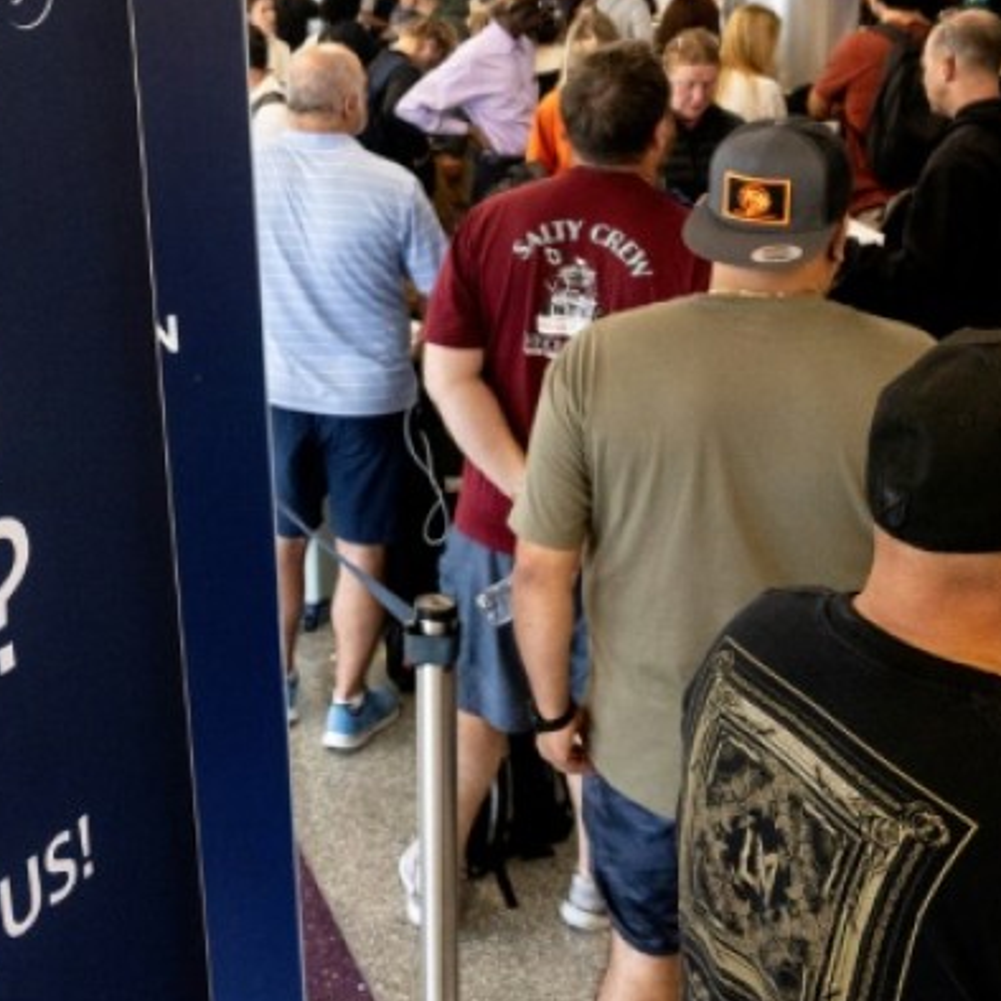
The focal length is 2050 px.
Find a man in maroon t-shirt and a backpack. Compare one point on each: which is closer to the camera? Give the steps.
Man in maroon t-shirt: at (509, 356), depth: about 381.6 cm
Backpack: at (519, 816), depth: about 438.2 cm
Depths: 381.6 < 438.2
Closer to the camera: man in maroon t-shirt
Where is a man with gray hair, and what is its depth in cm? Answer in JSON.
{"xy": [336, 354], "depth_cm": 451.2}
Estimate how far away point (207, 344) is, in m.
3.36
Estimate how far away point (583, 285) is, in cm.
371.4
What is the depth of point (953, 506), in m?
2.38
